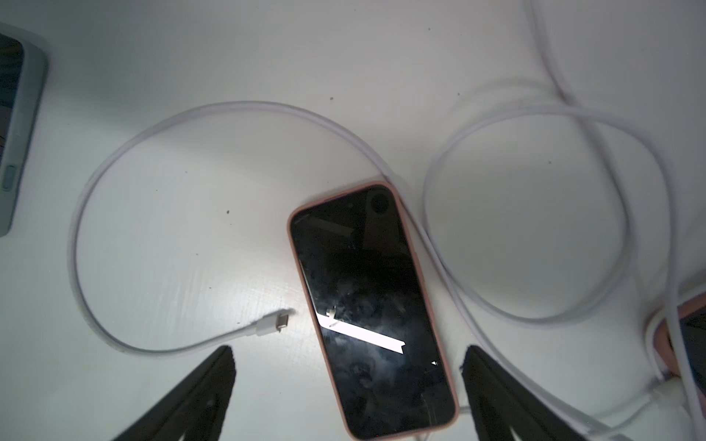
Operator: I need to know if the surface at <157, 314> is closer than 0.4 m to the camera.
A: No
B: Yes
Robot: B
Operator: Measure the surface at <157, 314> to the pink-cased phone at <367, 305>, straight line.
A: 0.075 m
B: 0.717 m
C: 0.338 m
D: 0.160 m
Robot: D
Operator: Tell me how far into the scene the pink-cased phone at <367, 305> sits, measured from the camera.
A: 0.260 m
B: 0.097 m
C: 0.060 m
D: 0.159 m
Robot: D
Operator: Report the depth value at the surface at <241, 179>.
A: 0.069 m
B: 0.111 m
C: 0.177 m
D: 0.043 m
Robot: C
Operator: Can you measure the surface at <292, 305> to the surface at <505, 272>?
A: 0.230 m
B: 0.142 m
C: 0.088 m
Robot: B
Operator: Kindly provide the distance between the surface at <203, 267> and the surface at <241, 179>.
A: 0.066 m
B: 0.300 m
C: 0.031 m
D: 0.141 m
Robot: A
Operator: Could you estimate how far the surface at <203, 267> is from the camera?
A: 0.331 m
B: 0.604 m
C: 0.182 m
D: 1.103 m
Robot: C
